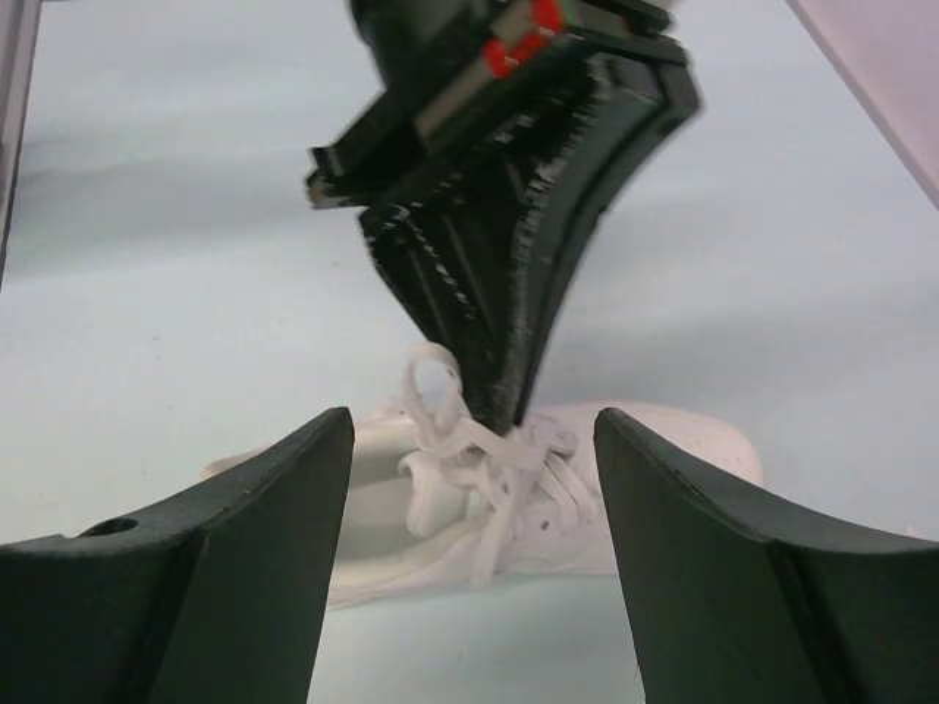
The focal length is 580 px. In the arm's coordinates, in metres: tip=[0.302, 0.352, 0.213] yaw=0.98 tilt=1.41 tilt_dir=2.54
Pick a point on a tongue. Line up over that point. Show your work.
Tongue: at (437, 505)
Going straight down, the gripper lands at: (454, 510)
Error right in the image ≈ -0.007 m
Error up in the image ≈ 0.001 m
Image right, in the arm's axes = (cos(yaw), sin(yaw)) = (cos(0.98), sin(0.98)) = (0.557, 0.830)
Image up, in the arm's axes = (-sin(yaw), cos(yaw)) = (-0.830, 0.557)
Move = error right × image right + error up × image up = -0.007 × (0.557, 0.830) + 0.001 × (-0.830, 0.557) = (-0.005, -0.005) m
New position = tip + move = (0.302, 0.352) + (-0.005, -0.005) = (0.297, 0.347) m
Distance to move = √((-0.005)² + (-0.005)²) = 0.007 m
Lined up already (within 0.02 m)? 0.007 < 0.02, so yes
